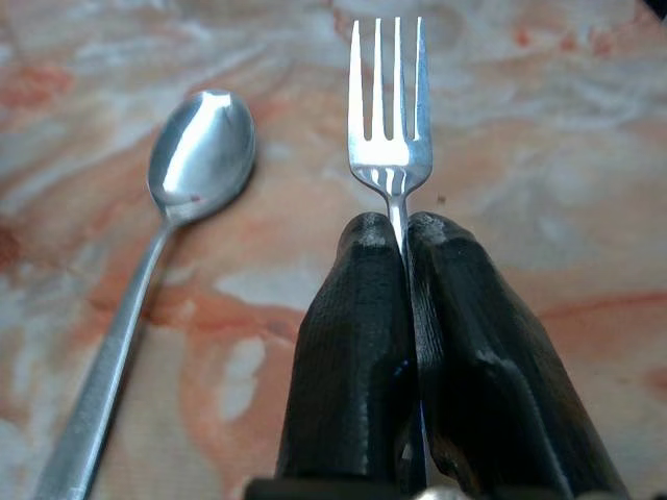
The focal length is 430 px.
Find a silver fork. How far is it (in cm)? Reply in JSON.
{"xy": [394, 166], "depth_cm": 12.3}
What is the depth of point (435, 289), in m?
0.069
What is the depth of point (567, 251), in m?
0.135
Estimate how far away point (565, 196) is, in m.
0.150
